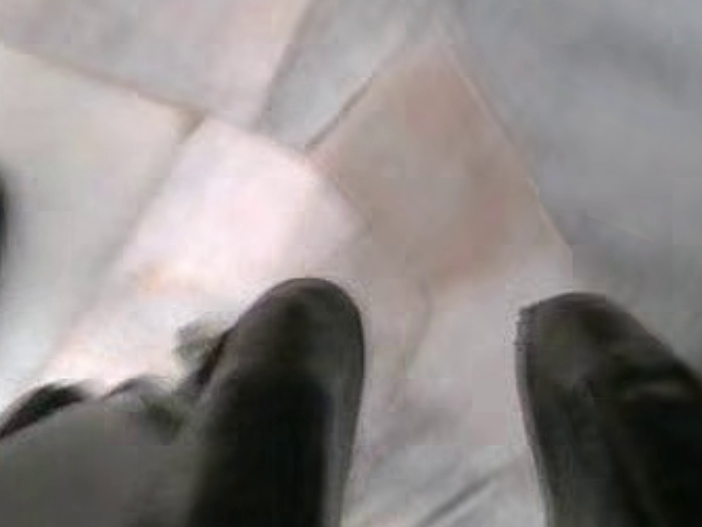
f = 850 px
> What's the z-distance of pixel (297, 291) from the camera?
Maybe 9.6 cm.
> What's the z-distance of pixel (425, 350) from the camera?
Maybe 68.6 cm.
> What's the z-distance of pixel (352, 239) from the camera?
Maybe 68.2 cm.
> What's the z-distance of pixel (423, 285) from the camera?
Maybe 68.5 cm.
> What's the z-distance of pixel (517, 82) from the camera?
Maybe 68.3 cm.
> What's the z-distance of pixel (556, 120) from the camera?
Maybe 68.5 cm.
